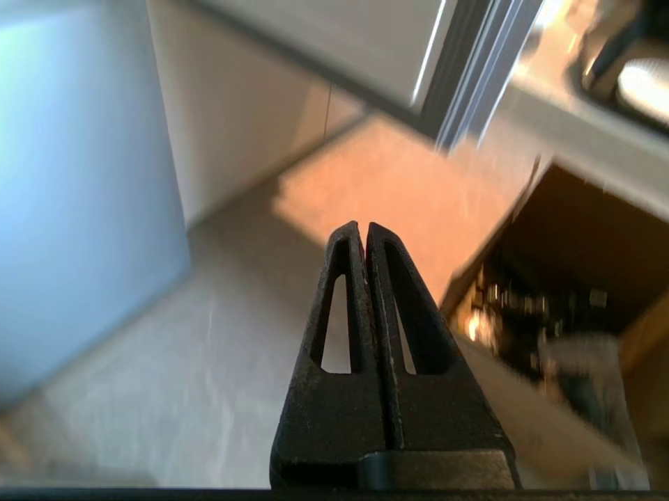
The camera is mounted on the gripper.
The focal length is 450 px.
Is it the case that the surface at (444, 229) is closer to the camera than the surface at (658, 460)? no
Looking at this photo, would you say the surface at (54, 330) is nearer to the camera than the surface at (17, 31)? no
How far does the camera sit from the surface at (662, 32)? Roughly 54.6 centimeters.
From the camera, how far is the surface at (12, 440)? Close to 94.2 centimeters.
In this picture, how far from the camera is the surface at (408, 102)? Estimated at 42.7 centimeters.
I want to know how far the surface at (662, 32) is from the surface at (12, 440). roughly 134.2 centimeters
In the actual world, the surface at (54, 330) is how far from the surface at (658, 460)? That's roughly 124.5 centimeters.
